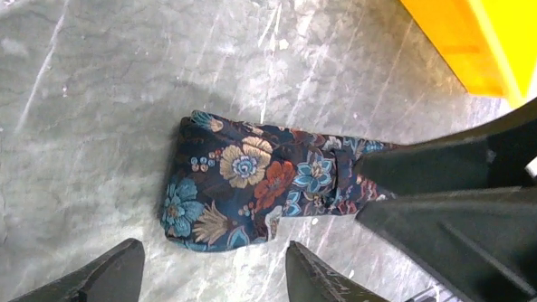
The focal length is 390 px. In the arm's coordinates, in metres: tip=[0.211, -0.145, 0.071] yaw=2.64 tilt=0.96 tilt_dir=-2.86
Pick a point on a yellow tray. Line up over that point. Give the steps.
Yellow tray: at (482, 20)
Going straight down, the gripper lands at: (123, 210)
Gap right in the image ~ 0.279 m
Gap up in the image ~ 0.114 m
Image right, in the arm's axes = (cos(yaw), sin(yaw)) = (cos(2.64), sin(2.64)) = (-0.877, 0.481)
Image up, in the arm's axes = (-sin(yaw), cos(yaw)) = (-0.481, -0.877)
Move = gap right * image right + gap up * image up = 0.279 * (-0.877, 0.481) + 0.114 * (-0.481, -0.877) = (-0.300, 0.034) m
Goal = tip + move = (0.211, -0.145) + (-0.300, 0.034) = (-0.089, -0.111) m
Length of the move = sqrt((-0.300)**2 + 0.034**2) = 0.302 m
Lined up before the move (within 0.02 m)? 0.302 >= 0.02, so no
